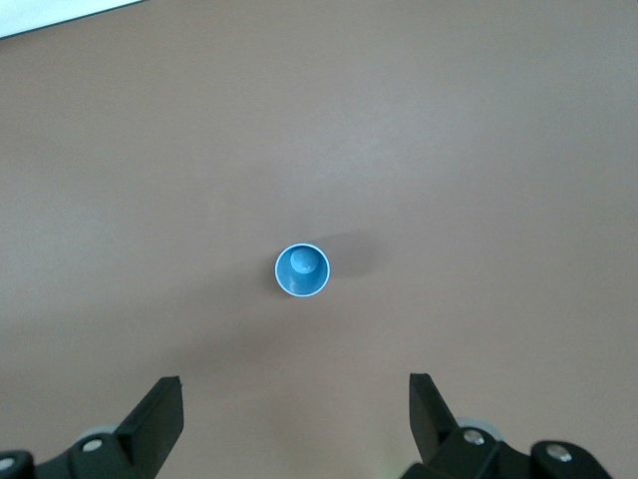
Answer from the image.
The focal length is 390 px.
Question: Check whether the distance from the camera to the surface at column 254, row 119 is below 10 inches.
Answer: No.

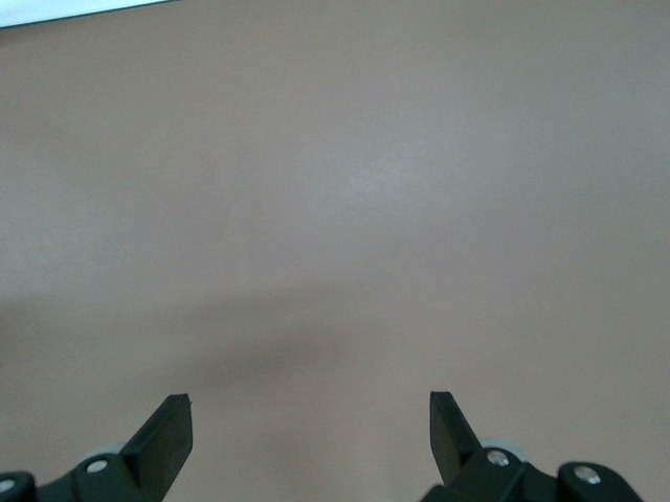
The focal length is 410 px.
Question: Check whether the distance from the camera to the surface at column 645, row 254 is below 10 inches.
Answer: No.

